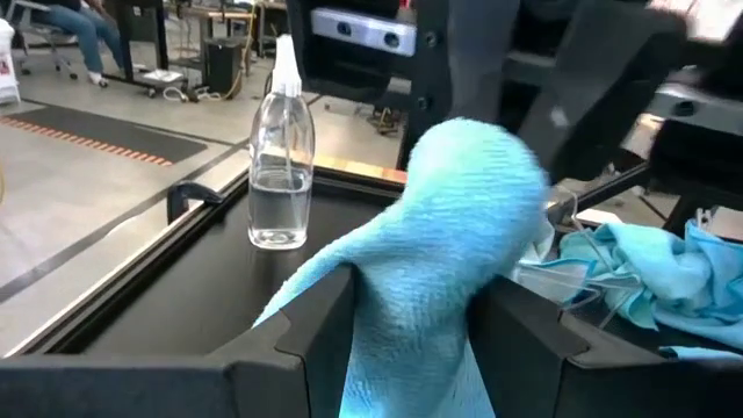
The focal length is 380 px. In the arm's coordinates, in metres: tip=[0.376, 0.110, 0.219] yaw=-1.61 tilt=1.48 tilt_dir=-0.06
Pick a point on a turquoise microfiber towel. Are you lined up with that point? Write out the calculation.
Turquoise microfiber towel: pixel (447, 238)
Spot straight below the gripper: (409, 278)
Error right in the picture ~ 0.004 m
Error up in the picture ~ -0.015 m, ignoring height (the point only appears above the landing spot because of the viewpoint)
Picture right, in the arm's axes = (cos(yaw), sin(yaw)) = (cos(-1.61), sin(-1.61)) = (-0.039, -0.999)
Picture up, in the arm's axes = (-sin(yaw), cos(yaw)) = (0.999, -0.039)
Move = error right * picture right + error up * picture up = 0.004 * (-0.039, -0.999) + (-0.015) * (0.999, -0.039) = (-0.015, -0.003) m
New position = tip + move = (0.376, 0.110) + (-0.015, -0.003) = (0.361, 0.107) m
Length of the move = sqrt((-0.015)**2 + (-0.003)**2) = 0.015 m
Lined up (within 0.02 m)? 0.015 < 0.02, so yes
